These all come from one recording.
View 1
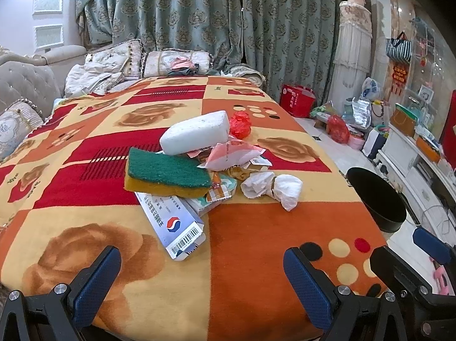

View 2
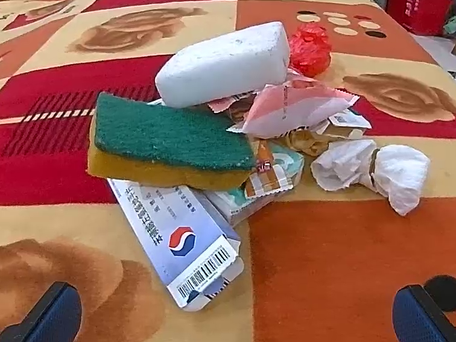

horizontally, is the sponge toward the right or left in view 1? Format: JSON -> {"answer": "left"}
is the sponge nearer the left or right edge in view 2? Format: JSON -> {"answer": "left"}
